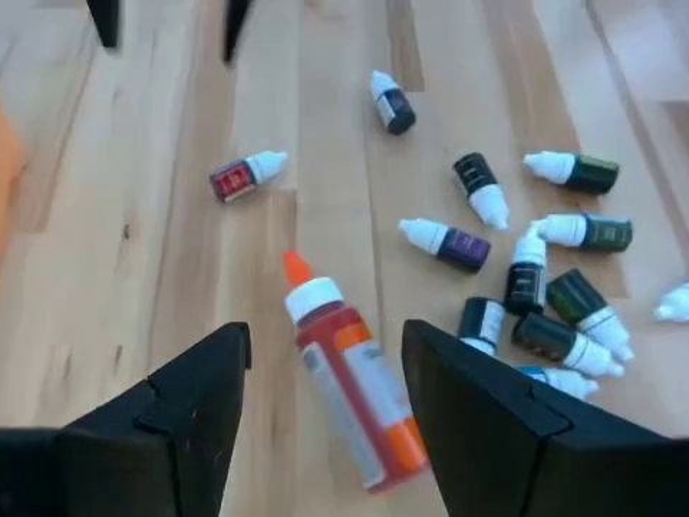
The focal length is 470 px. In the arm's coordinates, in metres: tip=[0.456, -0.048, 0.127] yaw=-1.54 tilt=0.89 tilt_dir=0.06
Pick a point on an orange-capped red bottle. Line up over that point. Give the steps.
Orange-capped red bottle: pixel (362, 389)
Spot straight below the gripper: (317, 443)
Gap right in the image ≈ 0.019 m
Gap up in the image ≈ 0.015 m
Image right, in the arm's axes = (cos(yaw), sin(yaw)) = (cos(-1.54), sin(-1.54)) = (0.031, -1.000)
Image up, in the arm's axes = (-sin(yaw), cos(yaw)) = (1.000, 0.031)
Move = gap right · image right + gap up · image up = 0.019 · (0.031, -1.000) + 0.015 · (1.000, 0.031) = (0.016, -0.019) m
Goal = tip + move = (0.456, -0.048) + (0.016, -0.019) = (0.472, -0.067) m
Length of the move = √(0.016² + (-0.019)²) = 0.025 m
Lined up already (within 0.02 m)? 0.025 ≥ 0.02, so no
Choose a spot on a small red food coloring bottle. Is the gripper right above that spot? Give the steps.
Small red food coloring bottle: pixel (250, 171)
Spot straight below the gripper: (317, 443)
Gap right in the image ≈ -0.035 m
Gap up in the image ≈ 0.146 m
Image right, in the arm's axes = (cos(yaw), sin(yaw)) = (cos(-1.54), sin(-1.54)) = (0.031, -1.000)
Image up, in the arm's axes = (-sin(yaw), cos(yaw)) = (1.000, 0.031)
Move = gap right · image right + gap up · image up = -0.035 · (0.031, -1.000) + 0.146 · (1.000, 0.031) = (0.145, 0.040) m
Goal = tip + move = (0.456, -0.048) + (0.145, 0.040) = (0.601, -0.008) m
Length of the move = √(0.145² + 0.040²) = 0.150 m
Lined up (within 0.02 m)? 0.150 ≥ 0.02, so no
